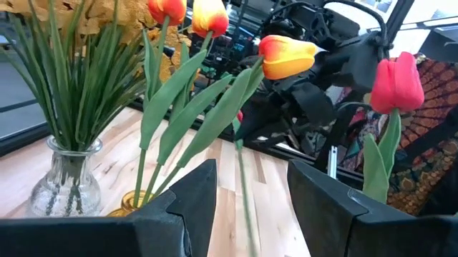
**Question:** Can you tell me which way the gripper should slide sideways to avoid the red tulip at column 396, row 93? Answer in JSON.
**Answer:** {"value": "left"}

**Question:** In screen terms, is the red tulip at column 396, row 93 up or down from the green stem at column 144, row 150? Answer in JSON.
**Answer:** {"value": "up"}

**Question:** Which way must the green stem at column 144, row 150 move to be centred horizontally in the photo, right or left? Answer in JSON.
**Answer:** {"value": "right"}

